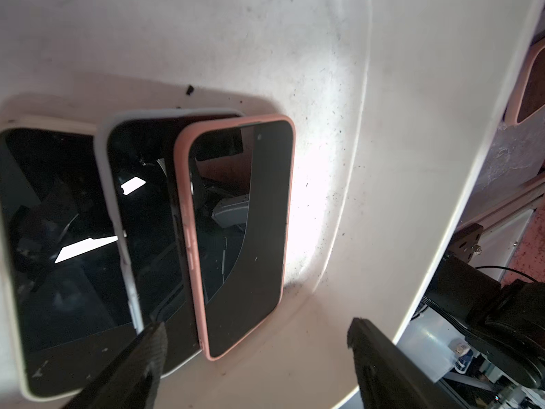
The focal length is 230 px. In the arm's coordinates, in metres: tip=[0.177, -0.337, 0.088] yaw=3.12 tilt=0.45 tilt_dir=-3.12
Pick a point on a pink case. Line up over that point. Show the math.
Pink case: at (242, 228)
Where the gripper would land: (224, 260)
Error right in the image ≈ 0.014 m
Error up in the image ≈ 0.013 m
Image right, in the arm's axes = (cos(yaw), sin(yaw)) = (cos(3.12), sin(3.12)) = (-1.000, 0.022)
Image up, in the arm's axes = (-sin(yaw), cos(yaw)) = (-0.022, -1.000)
Move = error right × image right + error up × image up = 0.014 × (-1.000, 0.022) + 0.013 × (-0.022, -1.000) = (-0.014, -0.013) m
Goal = tip + move = (0.177, -0.337) + (-0.014, -0.013) = (0.163, -0.350) m
Distance to move = √((-0.014)² + (-0.013)²) = 0.019 m
Already lined up (within 0.02 m)? 0.019 < 0.02, so yes
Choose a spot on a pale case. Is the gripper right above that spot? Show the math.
Pale case: at (145, 217)
Where the gripper would land: (224, 260)
Error right in the image ≈ -0.034 m
Error up in the image ≈ 0.036 m
Image right, in the arm's axes = (cos(yaw), sin(yaw)) = (cos(3.12), sin(3.12)) = (-1.000, 0.022)
Image up, in the arm's axes = (-sin(yaw), cos(yaw)) = (-0.022, -1.000)
Move = error right × image right + error up × image up = -0.034 × (-1.000, 0.022) + 0.036 × (-0.022, -1.000) = (0.033, -0.037) m
Goal = tip + move = (0.177, -0.337) + (0.033, -0.037) = (0.210, -0.374) m
Distance to move = √(0.033² + (-0.037)²) = 0.050 m
Lined up (within 0.02 m)? 0.050 ≥ 0.02, so no
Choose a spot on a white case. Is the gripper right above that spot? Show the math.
White case: at (49, 245)
Where the gripper would land: (224, 260)
Error right in the image ≈ -0.076 m
Error up in the image ≈ 0.024 m
Image right, in the arm's axes = (cos(yaw), sin(yaw)) = (cos(3.12), sin(3.12)) = (-1.000, 0.022)
Image up, in the arm's axes = (-sin(yaw), cos(yaw)) = (-0.022, -1.000)
Move = error right × image right + error up × image up = -0.076 × (-1.000, 0.022) + 0.024 × (-0.022, -1.000) = (0.075, -0.026) m
Goal = tip + move = (0.177, -0.337) + (0.075, -0.026) = (0.252, -0.363) m
Distance to move = √(0.075² + (-0.026)²) = 0.079 m
Lined up (within 0.02 m)? 0.079 ≥ 0.02, so no
